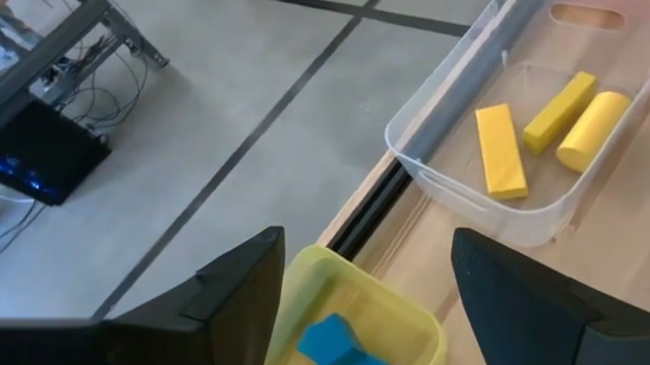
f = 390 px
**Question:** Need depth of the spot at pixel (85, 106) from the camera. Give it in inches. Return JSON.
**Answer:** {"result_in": 100.9}

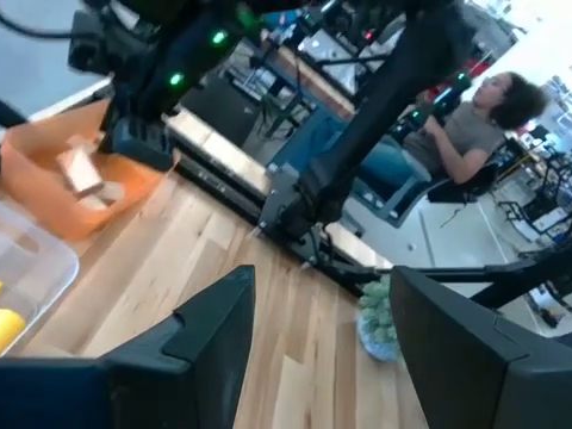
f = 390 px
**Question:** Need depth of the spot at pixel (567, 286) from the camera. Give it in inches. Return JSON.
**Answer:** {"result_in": 202.5}

